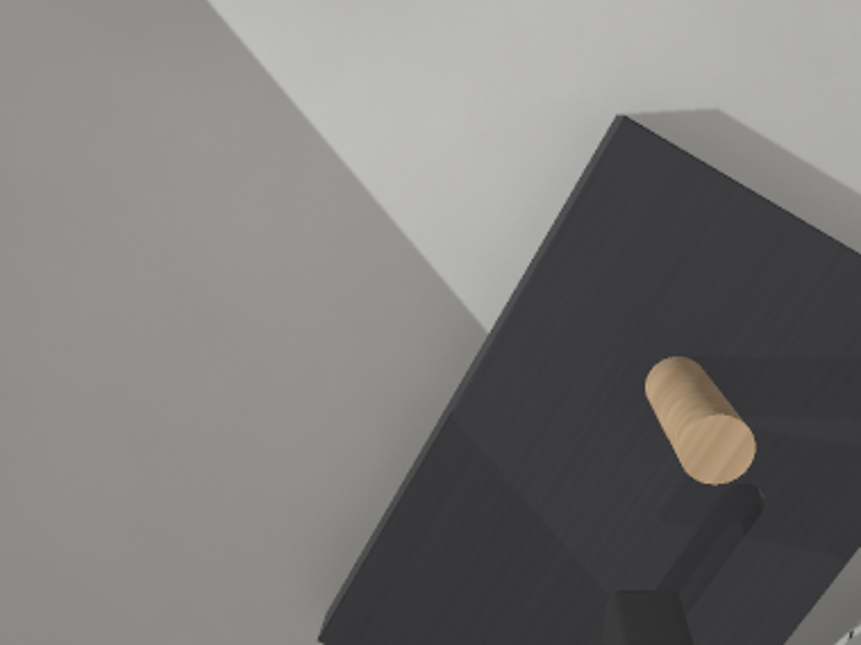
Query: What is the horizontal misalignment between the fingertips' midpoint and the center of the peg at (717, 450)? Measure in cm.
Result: around 6.5 cm
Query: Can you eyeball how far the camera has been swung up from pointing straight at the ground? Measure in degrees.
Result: around 16 deg
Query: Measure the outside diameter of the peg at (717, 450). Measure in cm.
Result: around 1.2 cm
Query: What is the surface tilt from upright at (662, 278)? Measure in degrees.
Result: around 90 deg
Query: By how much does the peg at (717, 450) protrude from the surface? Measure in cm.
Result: around 3.2 cm
